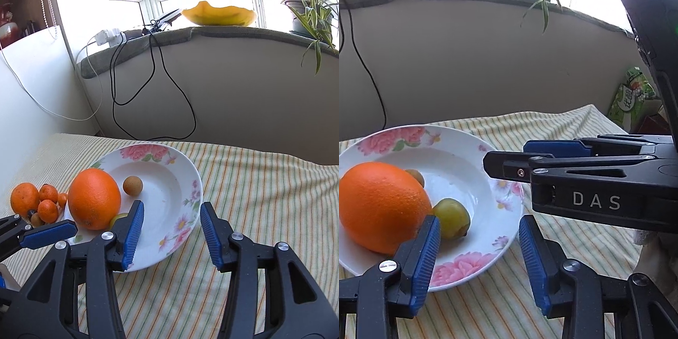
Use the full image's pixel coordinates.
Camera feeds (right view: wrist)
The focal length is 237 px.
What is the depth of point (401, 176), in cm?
15.3
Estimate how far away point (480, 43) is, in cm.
45.6
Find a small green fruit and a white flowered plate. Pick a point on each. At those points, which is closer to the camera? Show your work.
Small green fruit: at (452, 218), depth ≈ 17.2 cm
White flowered plate: at (469, 155), depth ≈ 24.3 cm
Comparison: 17.2 < 24.3
Answer: small green fruit
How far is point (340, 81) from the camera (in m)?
0.39
